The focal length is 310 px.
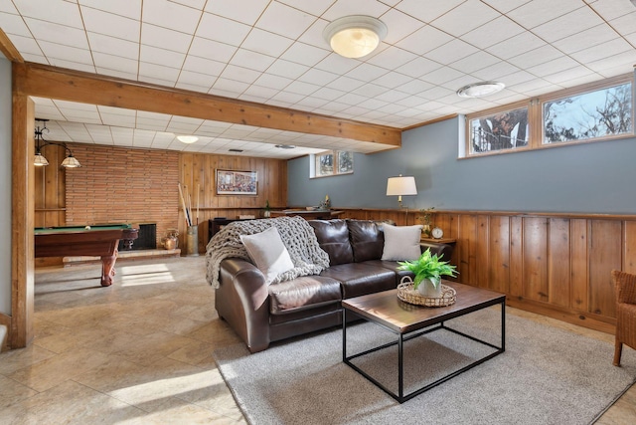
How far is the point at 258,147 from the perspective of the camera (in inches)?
261

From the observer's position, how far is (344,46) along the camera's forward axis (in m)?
2.20

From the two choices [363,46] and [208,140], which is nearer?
[363,46]

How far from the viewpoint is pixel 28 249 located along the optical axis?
258cm

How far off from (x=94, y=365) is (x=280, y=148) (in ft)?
17.2

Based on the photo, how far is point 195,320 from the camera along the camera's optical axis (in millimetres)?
3090

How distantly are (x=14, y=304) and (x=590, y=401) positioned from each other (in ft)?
13.6

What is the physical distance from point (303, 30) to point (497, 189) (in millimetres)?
2963

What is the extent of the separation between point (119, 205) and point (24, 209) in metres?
4.17

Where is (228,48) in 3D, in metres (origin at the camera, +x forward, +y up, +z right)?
(2.41, 1.28, -0.70)

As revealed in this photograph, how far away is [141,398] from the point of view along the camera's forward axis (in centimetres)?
186

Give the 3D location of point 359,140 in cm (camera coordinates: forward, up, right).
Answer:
(461, 107, 62)

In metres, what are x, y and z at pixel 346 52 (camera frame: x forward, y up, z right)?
(2.26, 1.17, 0.21)

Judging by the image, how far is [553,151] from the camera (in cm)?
328

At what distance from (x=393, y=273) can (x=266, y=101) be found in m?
2.44

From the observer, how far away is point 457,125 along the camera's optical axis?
13.7 feet

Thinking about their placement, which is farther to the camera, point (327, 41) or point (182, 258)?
point (182, 258)

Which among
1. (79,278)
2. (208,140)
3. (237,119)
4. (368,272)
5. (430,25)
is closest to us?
(430,25)

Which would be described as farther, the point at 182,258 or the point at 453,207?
the point at 182,258

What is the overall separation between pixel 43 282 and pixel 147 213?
237 centimetres

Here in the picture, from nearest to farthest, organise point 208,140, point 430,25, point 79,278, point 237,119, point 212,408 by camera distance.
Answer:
point 212,408 < point 430,25 < point 237,119 < point 79,278 < point 208,140

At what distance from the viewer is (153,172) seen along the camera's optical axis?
22.0 feet

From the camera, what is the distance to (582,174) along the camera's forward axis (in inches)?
121
